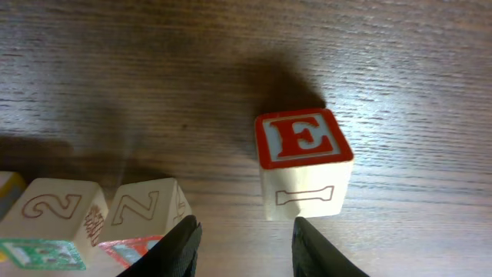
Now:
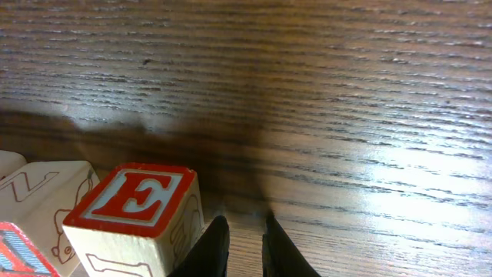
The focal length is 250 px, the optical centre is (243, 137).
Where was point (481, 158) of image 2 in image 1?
[381, 166]
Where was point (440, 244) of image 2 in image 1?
[360, 207]
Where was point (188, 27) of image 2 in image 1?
[220, 106]
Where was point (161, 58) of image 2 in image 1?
[197, 122]
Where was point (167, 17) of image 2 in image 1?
[205, 101]
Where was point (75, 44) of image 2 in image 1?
[130, 114]
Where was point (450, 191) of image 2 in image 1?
[366, 182]
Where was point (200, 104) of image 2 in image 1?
[222, 147]
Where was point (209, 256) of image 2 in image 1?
on the gripper
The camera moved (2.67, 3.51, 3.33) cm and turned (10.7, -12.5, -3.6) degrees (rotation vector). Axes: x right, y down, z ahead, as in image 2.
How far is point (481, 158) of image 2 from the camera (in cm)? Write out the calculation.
Same point in image 1: (381, 166)
Lens distortion: small
With the camera's turn undone = (381, 166) rotated by (-10.7, 12.5, 3.6) degrees = (469, 237)
Shift in y = 237 − 158 = 79 px
Pixels from centre = 237 − 137 = 100 px
Depth = (focal length × move down − pixels from centre × move ahead) ÷ shift = (250 × 3.51 − 100 × 3.33) ÷ 79 = (877.5 − 333) ÷ 79 = 544.5 ÷ 79 = 6.9 cm
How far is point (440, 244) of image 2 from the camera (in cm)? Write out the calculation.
Same point in image 1: (360, 207)
Lens distortion: small
With the camera's turn undone = (360, 207) rotated by (-10.7, 12.5, 3.6) degrees = (442, 287)
Shift in y = 287 − 244 = 43 px
Pixels from centre = 287 − 137 = 150 px
Depth = (focal length × move down − pixels from centre × move ahead) ÷ shift = (250 × 3.51 − 150 × 3.33) ÷ 43 = (877.5 − 499.5) ÷ 43 = 378 ÷ 43 = 8.8 cm
